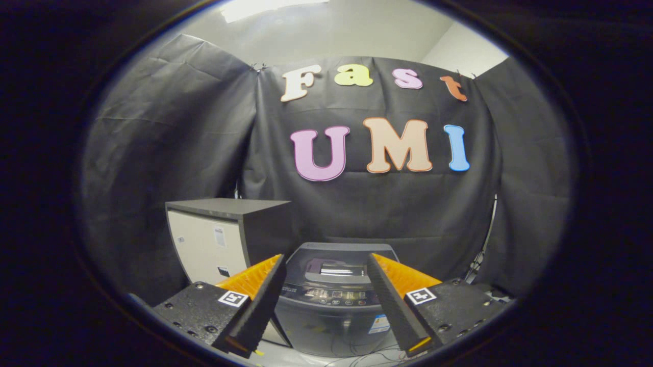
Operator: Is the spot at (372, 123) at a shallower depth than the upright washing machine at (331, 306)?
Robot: No
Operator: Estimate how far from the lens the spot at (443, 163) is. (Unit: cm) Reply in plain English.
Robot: The camera sees the spot at (443, 163) at a depth of 69.3 centimetres.
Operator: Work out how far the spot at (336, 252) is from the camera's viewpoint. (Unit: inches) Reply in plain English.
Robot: From where the picture was taken, the spot at (336, 252) is about 22.4 inches away.
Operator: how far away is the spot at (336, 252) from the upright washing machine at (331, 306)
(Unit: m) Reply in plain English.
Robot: From the upright washing machine at (331, 306) to the spot at (336, 252) it is 0.270 metres.
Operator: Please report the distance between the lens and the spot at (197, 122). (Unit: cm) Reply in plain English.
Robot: From the viewpoint of this photo, the spot at (197, 122) is 54.7 centimetres away.
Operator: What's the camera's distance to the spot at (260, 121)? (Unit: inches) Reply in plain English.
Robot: Seen from the camera, the spot at (260, 121) lies at a depth of 32.8 inches.
